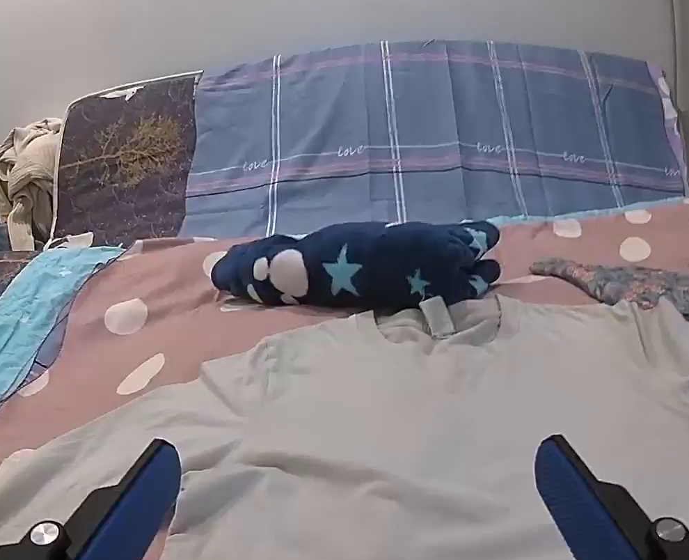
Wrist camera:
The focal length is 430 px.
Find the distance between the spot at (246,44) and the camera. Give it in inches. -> about 45.6 inches
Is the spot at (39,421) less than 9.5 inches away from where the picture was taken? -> no
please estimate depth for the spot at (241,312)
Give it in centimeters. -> about 55.1 centimeters
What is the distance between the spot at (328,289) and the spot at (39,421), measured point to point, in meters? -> about 0.393 meters
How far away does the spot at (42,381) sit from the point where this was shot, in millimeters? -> about 467 millimeters
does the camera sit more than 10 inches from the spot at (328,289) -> yes
